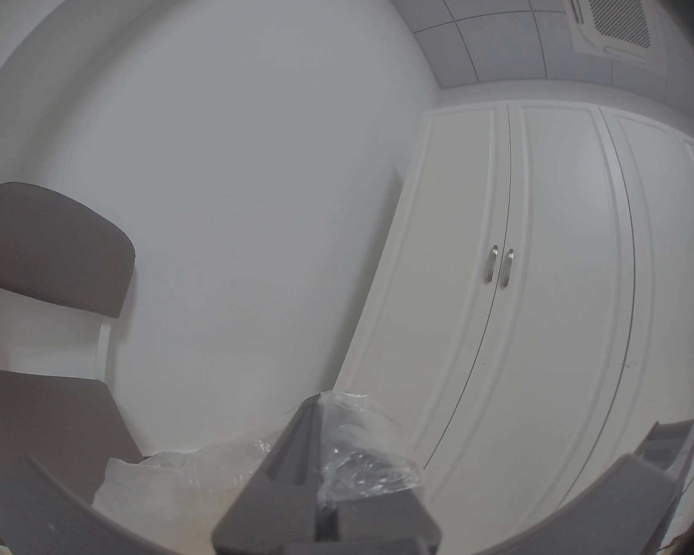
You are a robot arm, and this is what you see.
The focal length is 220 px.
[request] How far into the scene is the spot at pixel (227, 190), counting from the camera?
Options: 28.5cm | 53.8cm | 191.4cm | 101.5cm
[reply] 53.8cm
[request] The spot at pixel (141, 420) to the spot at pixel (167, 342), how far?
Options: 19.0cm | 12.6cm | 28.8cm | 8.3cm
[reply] 28.8cm
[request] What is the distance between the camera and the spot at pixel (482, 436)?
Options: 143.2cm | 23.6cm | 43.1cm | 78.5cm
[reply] 43.1cm
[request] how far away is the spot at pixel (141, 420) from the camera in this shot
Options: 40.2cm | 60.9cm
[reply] 40.2cm
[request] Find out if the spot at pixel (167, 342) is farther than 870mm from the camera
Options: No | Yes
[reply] No
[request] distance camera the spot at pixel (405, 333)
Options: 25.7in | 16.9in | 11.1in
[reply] 25.7in
